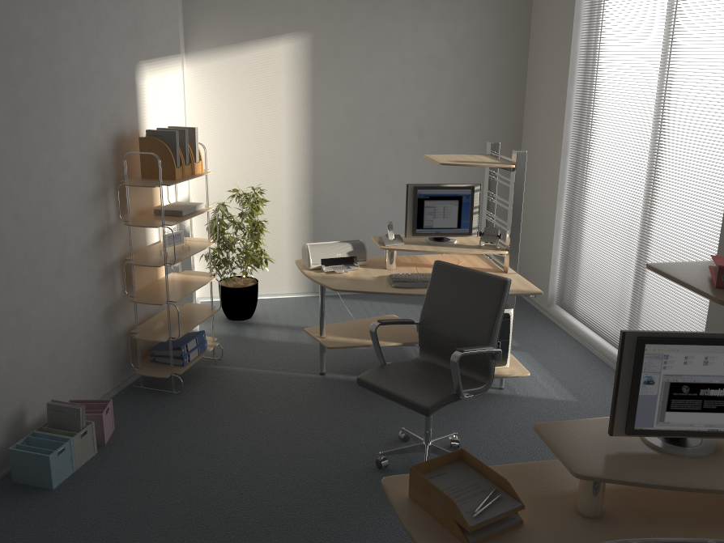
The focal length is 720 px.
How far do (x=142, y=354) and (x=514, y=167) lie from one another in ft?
9.16

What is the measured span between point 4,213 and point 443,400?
7.85ft

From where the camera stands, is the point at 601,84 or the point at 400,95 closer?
the point at 601,84

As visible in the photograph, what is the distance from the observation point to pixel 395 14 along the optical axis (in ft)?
20.0

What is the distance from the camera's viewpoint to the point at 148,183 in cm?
437

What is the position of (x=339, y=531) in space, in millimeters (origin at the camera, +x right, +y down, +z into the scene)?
(-105, 1219, 3390)

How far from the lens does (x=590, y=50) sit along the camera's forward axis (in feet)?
18.4

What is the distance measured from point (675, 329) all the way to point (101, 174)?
147 inches

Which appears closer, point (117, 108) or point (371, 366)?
point (117, 108)

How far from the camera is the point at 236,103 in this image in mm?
6040

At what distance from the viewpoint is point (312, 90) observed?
613 centimetres

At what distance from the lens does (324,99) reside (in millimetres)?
6167

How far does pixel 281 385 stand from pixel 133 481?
132 centimetres

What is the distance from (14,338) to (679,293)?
392cm

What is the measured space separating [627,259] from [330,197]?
8.53 ft

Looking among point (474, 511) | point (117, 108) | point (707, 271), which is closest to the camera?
point (474, 511)

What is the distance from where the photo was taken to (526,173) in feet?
21.5

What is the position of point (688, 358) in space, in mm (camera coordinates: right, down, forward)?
(1053, 279, 2323)

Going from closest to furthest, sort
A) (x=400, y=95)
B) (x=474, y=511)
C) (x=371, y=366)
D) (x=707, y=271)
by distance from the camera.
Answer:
(x=474, y=511)
(x=707, y=271)
(x=371, y=366)
(x=400, y=95)

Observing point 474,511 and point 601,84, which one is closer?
point 474,511

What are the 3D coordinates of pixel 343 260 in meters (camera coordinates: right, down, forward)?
(-0.13, -0.07, 5.01)

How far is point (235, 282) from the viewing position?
5.82 metres

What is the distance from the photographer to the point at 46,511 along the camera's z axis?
3.49 m
